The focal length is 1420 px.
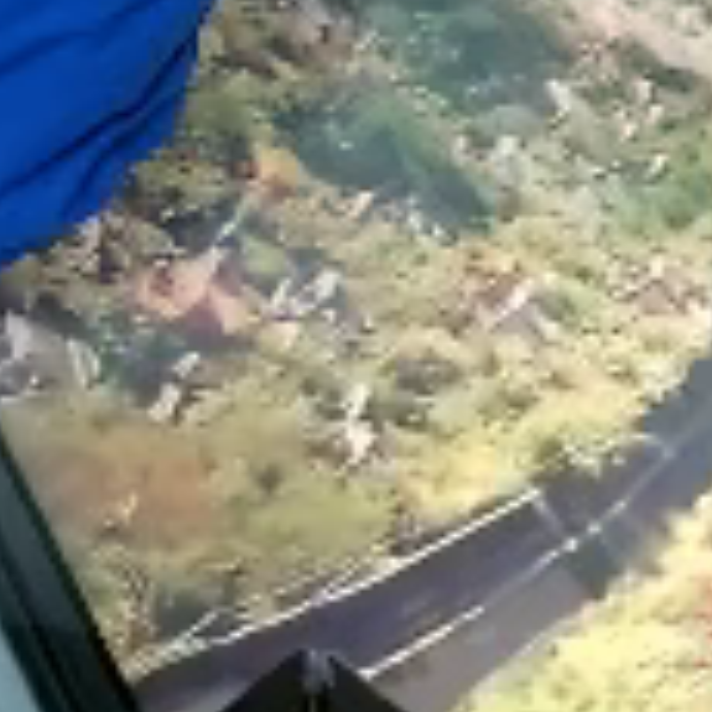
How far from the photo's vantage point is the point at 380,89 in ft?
1.709

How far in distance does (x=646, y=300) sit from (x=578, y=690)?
0.126 meters

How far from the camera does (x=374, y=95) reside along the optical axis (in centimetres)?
52.1

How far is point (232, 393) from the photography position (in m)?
0.485

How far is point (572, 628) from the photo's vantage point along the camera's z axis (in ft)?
1.363

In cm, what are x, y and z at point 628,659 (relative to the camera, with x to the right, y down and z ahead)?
(7.9, 8.7, 40.7)

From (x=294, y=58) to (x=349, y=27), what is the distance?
0.075 feet

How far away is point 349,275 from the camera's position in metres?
0.492

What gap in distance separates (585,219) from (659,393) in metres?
0.067

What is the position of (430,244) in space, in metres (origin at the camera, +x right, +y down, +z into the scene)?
(0.025, -0.037, 0.487)

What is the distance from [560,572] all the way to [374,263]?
12.9cm

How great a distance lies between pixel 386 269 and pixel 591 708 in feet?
0.545

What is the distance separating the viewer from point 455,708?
41.2 centimetres

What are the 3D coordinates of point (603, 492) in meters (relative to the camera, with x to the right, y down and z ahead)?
(0.075, 0.041, 0.432)

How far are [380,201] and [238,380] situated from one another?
79 millimetres

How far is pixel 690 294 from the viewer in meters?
0.451

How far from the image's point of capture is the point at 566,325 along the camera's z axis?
0.459 m

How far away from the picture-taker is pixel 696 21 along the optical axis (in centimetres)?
49.3
